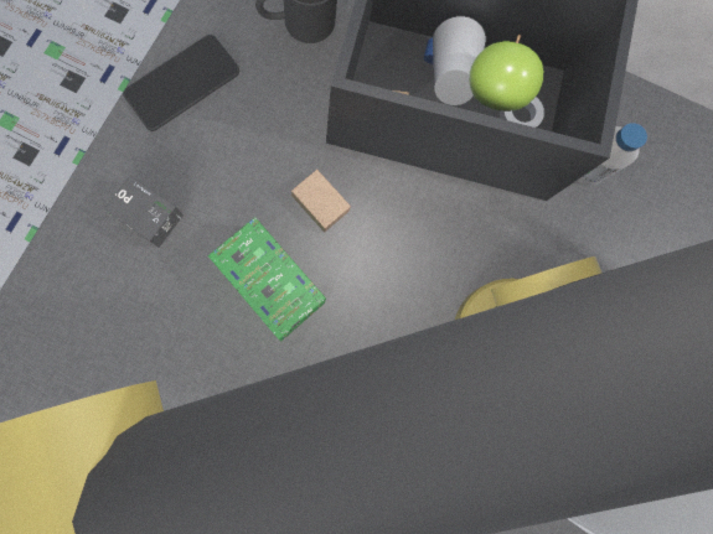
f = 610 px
### How much larger is the depth of the spot at (356, 67) than that of the spot at (315, 294)?
4.5 inches.

### Find the depth of the box at (268, 279).
27.5 inches.

### Compute the depth of the spot at (398, 71) in camera coordinates.
32.2 inches.

### What's the distance from my viewpoint to the cup at (455, 58)?
27.8 inches.

### Which is farther from the spot the photo was taken from, the spot at (350, 108) or the spot at (569, 84)?
The spot at (569, 84).

